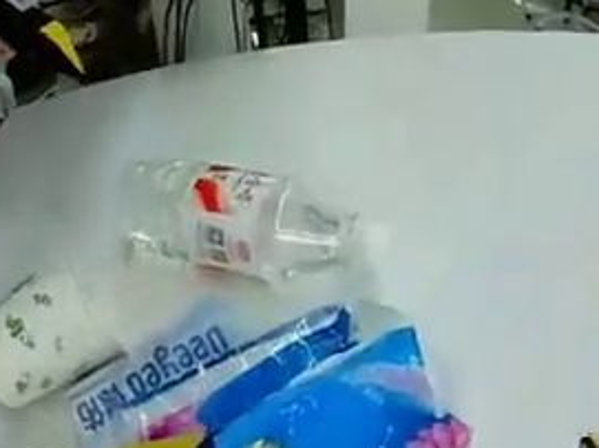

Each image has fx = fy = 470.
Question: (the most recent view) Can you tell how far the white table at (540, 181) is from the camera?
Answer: 32.4 cm

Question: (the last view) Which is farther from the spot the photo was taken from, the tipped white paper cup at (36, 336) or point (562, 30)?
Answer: point (562, 30)

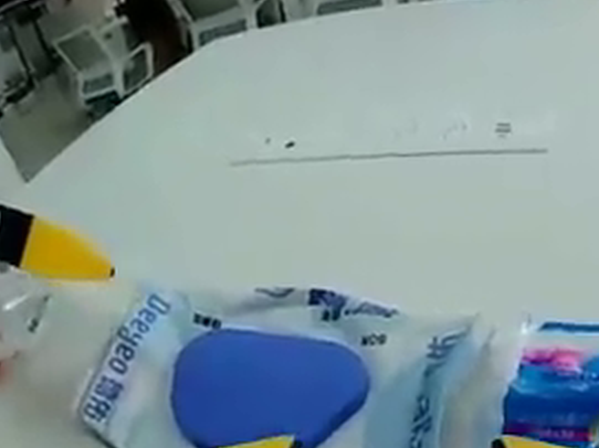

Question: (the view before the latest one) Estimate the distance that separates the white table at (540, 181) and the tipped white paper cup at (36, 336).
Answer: 35.0 cm

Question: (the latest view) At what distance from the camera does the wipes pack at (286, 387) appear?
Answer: 21.1 cm

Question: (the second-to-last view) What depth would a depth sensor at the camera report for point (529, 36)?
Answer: 57.1 cm

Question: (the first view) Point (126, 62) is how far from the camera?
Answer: 176.4 cm

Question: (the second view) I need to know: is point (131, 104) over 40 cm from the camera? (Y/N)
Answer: Y

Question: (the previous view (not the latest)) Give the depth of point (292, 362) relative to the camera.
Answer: 21.3 cm

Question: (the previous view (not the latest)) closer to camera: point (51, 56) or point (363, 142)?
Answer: point (51, 56)

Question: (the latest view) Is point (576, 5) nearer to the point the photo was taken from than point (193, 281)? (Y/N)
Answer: N

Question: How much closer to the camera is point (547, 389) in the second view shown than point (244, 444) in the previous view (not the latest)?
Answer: 3.1 cm

